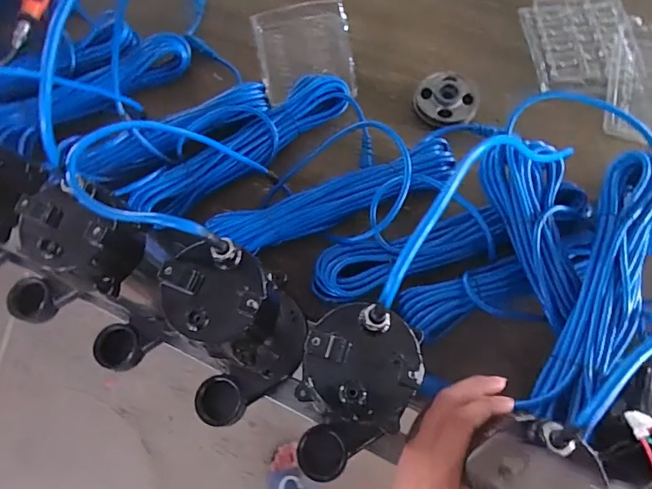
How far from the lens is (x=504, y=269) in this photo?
0.56 metres

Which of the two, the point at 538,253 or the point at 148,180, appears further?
the point at 148,180

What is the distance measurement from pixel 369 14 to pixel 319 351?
26.83 inches

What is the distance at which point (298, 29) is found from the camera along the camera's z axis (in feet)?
2.50

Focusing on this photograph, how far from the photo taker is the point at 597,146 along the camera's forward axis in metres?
0.66

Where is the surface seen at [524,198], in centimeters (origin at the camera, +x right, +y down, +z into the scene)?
(22.3, -5.1, 53.6)

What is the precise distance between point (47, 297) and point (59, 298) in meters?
0.01

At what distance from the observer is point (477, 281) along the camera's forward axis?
1.832ft

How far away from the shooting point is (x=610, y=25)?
0.73m

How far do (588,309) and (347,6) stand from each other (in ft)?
2.05

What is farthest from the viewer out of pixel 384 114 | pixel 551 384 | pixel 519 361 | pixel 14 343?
pixel 14 343

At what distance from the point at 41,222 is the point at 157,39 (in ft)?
1.58

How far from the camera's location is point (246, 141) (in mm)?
632

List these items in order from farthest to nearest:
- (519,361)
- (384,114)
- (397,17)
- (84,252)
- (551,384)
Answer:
(397,17)
(384,114)
(519,361)
(551,384)
(84,252)

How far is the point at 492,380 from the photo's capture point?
385 millimetres

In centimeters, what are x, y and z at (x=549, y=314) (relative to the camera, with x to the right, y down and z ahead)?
(24.8, 7.8, 53.2)

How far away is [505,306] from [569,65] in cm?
40.0

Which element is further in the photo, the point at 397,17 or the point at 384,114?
the point at 397,17

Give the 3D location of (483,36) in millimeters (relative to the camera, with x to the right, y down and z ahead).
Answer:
(259, -343, 783)

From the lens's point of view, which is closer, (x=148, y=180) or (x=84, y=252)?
(x=84, y=252)

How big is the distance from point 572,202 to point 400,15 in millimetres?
449

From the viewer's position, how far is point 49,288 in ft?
1.85

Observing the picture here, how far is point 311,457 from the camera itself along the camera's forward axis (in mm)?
501
